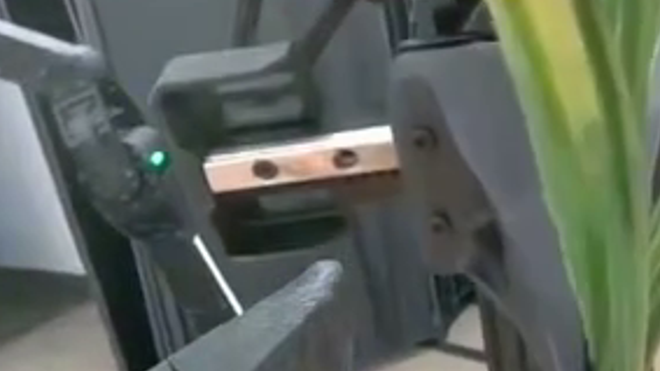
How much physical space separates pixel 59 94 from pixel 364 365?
7.318ft

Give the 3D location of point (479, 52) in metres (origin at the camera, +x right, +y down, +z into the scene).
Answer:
(0.032, -0.028, 0.157)

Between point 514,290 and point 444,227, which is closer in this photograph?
point 514,290

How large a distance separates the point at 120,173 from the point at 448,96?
1.819ft

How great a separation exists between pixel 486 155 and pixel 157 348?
2.841 m

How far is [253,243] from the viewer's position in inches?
8.30

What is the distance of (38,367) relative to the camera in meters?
3.386

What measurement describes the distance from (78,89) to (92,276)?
7.354 ft

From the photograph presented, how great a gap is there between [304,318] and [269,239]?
12.3 cm

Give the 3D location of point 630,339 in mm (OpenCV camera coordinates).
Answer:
(42, 22, 100)

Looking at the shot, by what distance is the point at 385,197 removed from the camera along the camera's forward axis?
0.646 feet

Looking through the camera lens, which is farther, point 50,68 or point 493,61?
point 50,68

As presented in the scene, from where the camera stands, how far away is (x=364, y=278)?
2669 millimetres

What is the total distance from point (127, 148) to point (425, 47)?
53.8cm

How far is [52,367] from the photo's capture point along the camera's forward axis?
3.350 m

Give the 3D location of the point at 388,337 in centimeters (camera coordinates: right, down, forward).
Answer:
(21.7, 54.4, 275.2)

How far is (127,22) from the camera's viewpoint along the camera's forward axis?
2.196m

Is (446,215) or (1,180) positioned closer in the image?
(446,215)

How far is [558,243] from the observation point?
13.0 centimetres

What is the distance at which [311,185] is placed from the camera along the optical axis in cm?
19.8

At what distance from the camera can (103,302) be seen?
282.6 cm

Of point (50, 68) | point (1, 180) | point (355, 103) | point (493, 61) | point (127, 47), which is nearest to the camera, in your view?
point (493, 61)

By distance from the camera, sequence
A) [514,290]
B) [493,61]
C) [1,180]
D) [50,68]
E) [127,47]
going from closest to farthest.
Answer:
[514,290]
[493,61]
[50,68]
[127,47]
[1,180]
